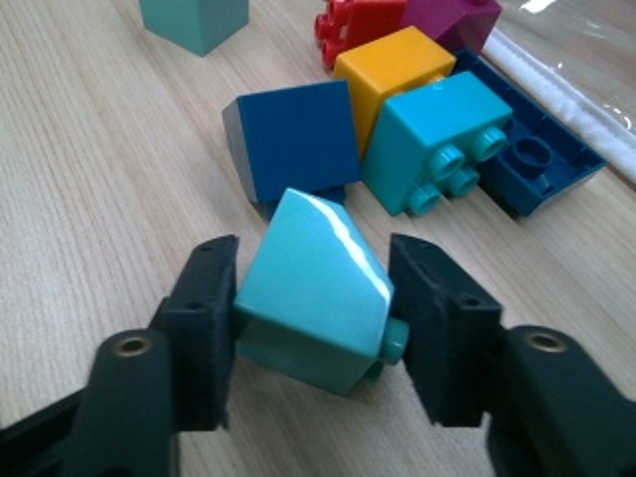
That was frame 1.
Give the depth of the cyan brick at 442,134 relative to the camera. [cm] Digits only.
11.5
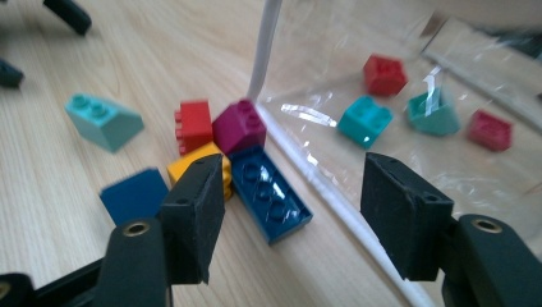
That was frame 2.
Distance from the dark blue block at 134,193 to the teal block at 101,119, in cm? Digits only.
6.2
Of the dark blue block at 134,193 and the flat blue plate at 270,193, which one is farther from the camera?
flat blue plate
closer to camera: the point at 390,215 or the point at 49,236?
point at 390,215
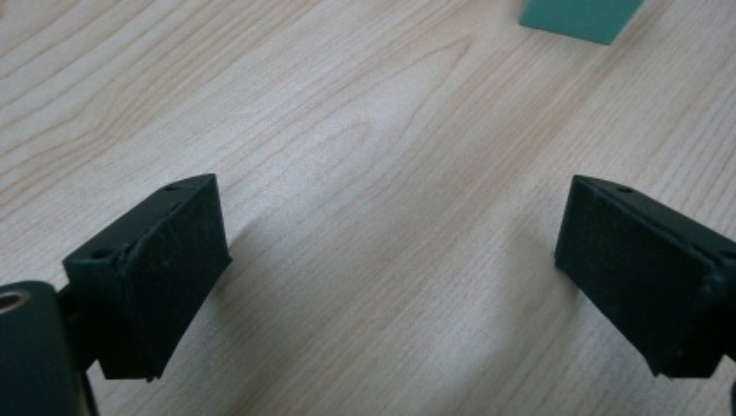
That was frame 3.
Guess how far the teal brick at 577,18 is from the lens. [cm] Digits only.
12.3
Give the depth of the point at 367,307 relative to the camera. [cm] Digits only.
9.4
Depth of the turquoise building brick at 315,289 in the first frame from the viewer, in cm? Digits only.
7.2
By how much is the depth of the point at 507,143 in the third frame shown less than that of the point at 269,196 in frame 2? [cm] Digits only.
6.3
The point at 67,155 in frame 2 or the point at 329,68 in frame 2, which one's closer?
point at 67,155 in frame 2
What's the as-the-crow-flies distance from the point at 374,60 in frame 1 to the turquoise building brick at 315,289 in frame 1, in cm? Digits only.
8.4
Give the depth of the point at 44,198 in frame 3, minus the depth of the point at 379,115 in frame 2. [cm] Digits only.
-11.7
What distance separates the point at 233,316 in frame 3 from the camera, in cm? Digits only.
9.2
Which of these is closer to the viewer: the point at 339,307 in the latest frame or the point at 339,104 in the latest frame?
point at 339,307 in the latest frame
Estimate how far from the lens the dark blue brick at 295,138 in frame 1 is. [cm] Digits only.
11.9
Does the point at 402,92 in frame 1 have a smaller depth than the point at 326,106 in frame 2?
Yes.
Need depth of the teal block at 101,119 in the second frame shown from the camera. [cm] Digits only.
17.7
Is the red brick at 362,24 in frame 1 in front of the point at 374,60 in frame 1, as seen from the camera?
No.
